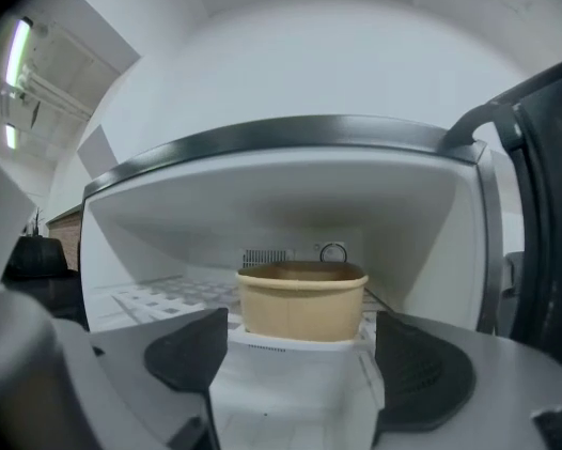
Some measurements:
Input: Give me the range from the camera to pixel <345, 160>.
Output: Pixel <345, 160> sits about 81 mm away.
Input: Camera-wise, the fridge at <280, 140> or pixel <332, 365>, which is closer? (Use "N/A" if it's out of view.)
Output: The fridge at <280, 140> is in front.
